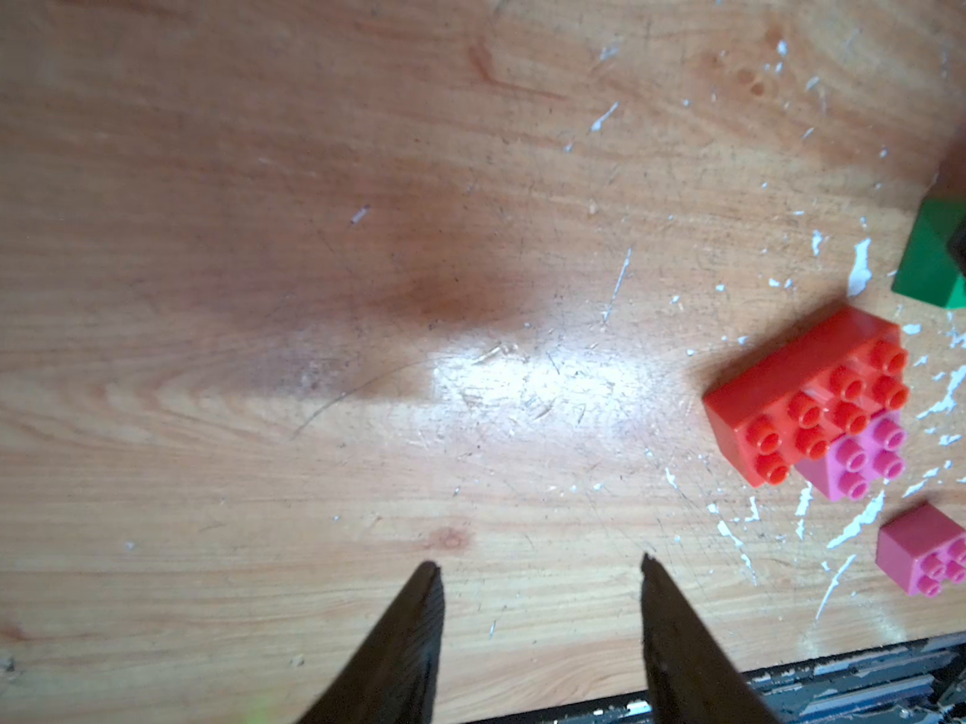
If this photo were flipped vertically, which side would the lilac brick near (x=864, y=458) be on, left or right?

right

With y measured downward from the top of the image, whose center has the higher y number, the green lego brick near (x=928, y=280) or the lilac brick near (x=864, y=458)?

the lilac brick

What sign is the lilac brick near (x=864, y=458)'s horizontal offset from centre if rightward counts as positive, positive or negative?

positive

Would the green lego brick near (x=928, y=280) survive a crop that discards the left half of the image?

yes

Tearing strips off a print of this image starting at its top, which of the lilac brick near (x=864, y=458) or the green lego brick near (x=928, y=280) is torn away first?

the green lego brick

